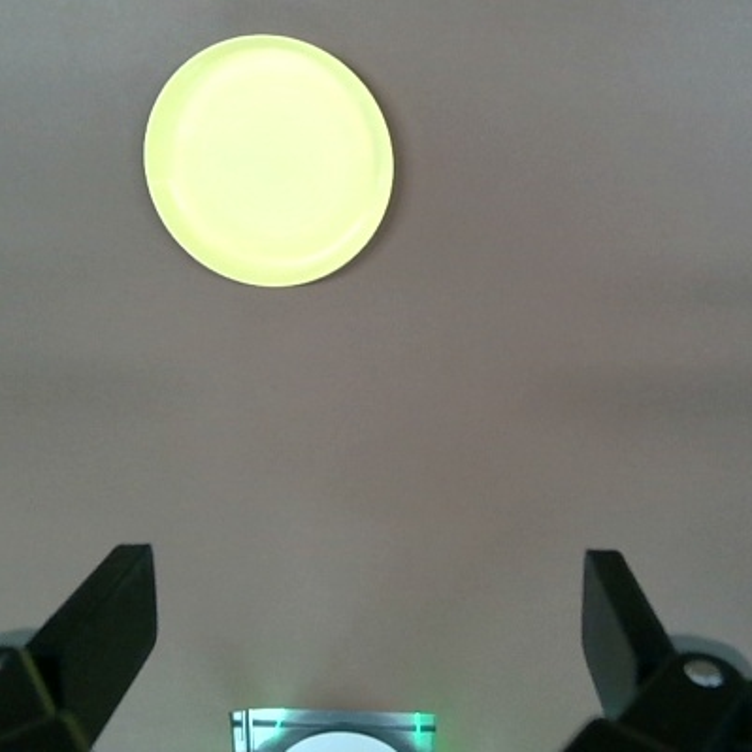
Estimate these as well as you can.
Set the gripper width for the yellow plate located at [266, 140]: how wide is it? -> 18.5 centimetres
How far back from the lens is the yellow plate located at [266, 140]? -> 55.2 centimetres
